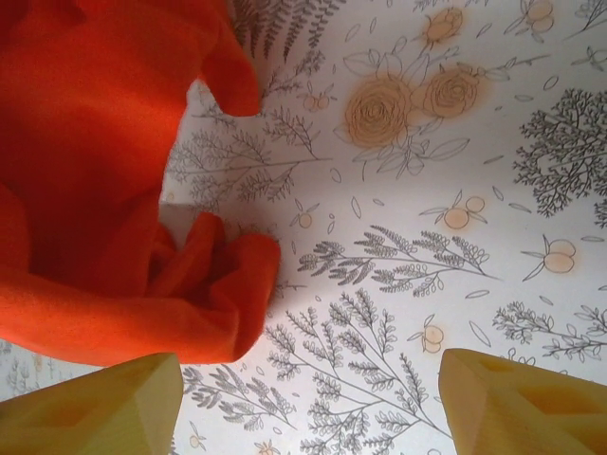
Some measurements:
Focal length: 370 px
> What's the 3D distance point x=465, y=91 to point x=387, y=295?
It comes to 0.115 m.
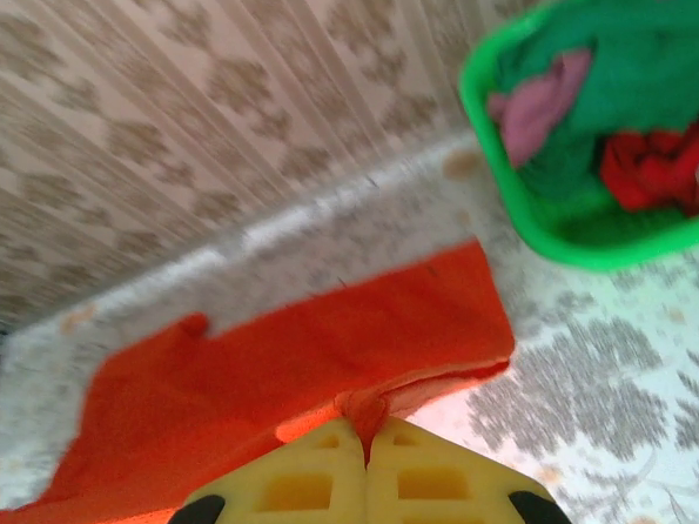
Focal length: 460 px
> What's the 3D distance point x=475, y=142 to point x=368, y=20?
It comes to 0.172 m.
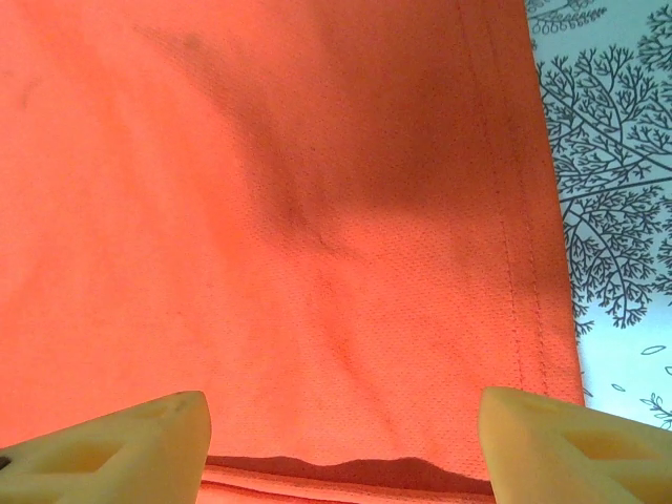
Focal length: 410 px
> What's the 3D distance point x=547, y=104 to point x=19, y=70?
It comes to 0.235 m.
